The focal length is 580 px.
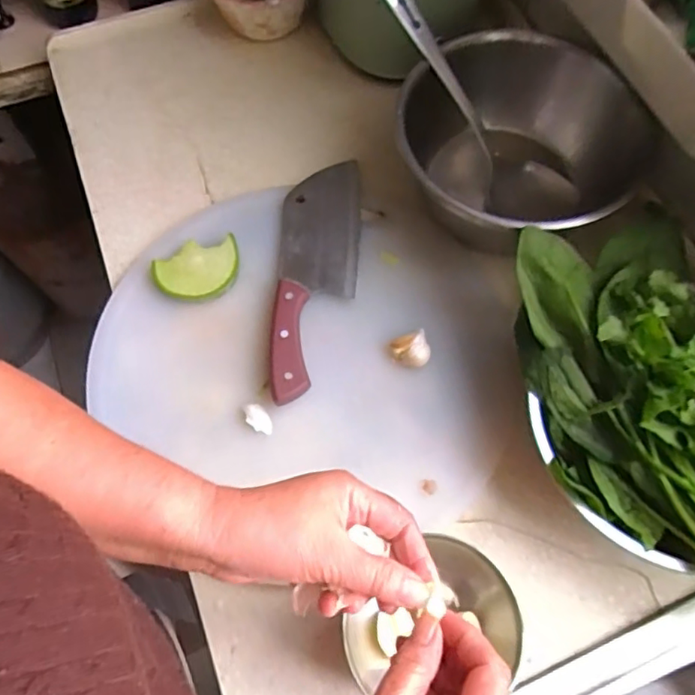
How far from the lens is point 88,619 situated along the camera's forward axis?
207 millimetres

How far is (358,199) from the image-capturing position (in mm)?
605

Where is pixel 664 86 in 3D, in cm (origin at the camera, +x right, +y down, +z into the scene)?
(25.4, -20.9, 46.2)

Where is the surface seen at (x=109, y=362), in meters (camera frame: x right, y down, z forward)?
(-0.219, 0.014, 0.531)

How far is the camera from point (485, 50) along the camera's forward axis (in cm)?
57.0

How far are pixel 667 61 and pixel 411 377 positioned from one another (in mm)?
323

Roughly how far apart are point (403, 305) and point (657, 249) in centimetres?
22.3

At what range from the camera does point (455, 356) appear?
0.54m

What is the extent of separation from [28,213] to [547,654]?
3.366ft

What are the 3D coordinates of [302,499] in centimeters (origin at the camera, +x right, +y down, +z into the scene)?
(-2.5, 8.3, 31.4)

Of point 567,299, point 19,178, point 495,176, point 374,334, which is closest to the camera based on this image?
point 567,299

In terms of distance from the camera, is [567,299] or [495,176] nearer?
[567,299]

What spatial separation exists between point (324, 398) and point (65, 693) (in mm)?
336

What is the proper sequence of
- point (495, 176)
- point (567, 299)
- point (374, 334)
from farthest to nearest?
point (495, 176) → point (374, 334) → point (567, 299)

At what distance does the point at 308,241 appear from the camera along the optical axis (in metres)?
0.57

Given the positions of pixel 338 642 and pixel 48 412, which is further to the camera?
pixel 338 642

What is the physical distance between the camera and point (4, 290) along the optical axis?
3.650ft

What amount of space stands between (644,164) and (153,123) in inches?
20.25

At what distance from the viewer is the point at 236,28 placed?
2.161 ft

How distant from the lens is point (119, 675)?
0.21 m

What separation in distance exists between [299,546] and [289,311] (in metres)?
0.27

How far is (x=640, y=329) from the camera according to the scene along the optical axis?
41.6 cm
